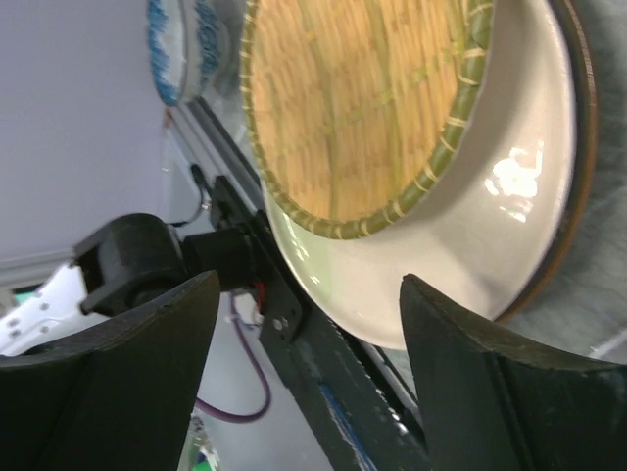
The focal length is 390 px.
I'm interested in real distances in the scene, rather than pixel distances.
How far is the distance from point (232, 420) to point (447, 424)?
29.1cm

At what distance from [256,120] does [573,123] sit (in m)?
0.188

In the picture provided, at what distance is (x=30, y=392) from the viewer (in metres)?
0.055

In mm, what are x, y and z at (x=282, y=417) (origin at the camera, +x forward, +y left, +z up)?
(415, 42, -199)

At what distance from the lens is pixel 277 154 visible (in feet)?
0.815

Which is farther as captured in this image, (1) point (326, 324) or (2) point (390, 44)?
(1) point (326, 324)

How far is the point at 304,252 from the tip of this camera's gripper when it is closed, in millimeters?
123

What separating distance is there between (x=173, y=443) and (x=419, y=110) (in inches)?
5.76

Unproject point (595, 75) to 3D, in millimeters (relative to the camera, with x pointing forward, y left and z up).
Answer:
(145, -104, 60)

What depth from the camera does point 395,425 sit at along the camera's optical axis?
0.269 metres

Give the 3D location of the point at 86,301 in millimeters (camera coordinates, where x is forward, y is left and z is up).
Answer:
(293, 180, -52)

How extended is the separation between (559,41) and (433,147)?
52 mm

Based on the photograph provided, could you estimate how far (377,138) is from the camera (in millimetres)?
185

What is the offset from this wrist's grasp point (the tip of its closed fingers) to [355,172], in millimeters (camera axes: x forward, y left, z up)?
(49, -23, 50)

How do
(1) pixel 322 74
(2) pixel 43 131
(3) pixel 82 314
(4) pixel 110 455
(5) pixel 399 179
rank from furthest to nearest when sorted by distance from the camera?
1. (2) pixel 43 131
2. (3) pixel 82 314
3. (1) pixel 322 74
4. (5) pixel 399 179
5. (4) pixel 110 455

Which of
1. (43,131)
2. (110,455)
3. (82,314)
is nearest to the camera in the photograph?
(110,455)

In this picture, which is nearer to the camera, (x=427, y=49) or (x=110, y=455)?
(x=110, y=455)

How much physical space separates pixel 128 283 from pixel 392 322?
20.1 cm

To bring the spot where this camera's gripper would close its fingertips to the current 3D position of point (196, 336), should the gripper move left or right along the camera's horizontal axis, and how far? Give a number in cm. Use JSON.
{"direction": "left", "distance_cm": 3.5}

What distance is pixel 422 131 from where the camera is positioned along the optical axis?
158 millimetres

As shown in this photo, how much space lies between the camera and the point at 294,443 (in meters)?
0.401

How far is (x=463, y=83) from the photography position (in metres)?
0.133

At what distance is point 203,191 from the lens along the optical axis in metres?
0.439

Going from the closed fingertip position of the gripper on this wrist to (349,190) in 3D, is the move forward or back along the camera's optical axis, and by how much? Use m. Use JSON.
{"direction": "forward", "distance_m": 0.051}

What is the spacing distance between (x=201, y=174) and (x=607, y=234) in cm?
38.1

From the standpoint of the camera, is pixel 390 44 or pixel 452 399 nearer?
pixel 452 399

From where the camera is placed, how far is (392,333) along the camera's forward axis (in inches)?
8.24
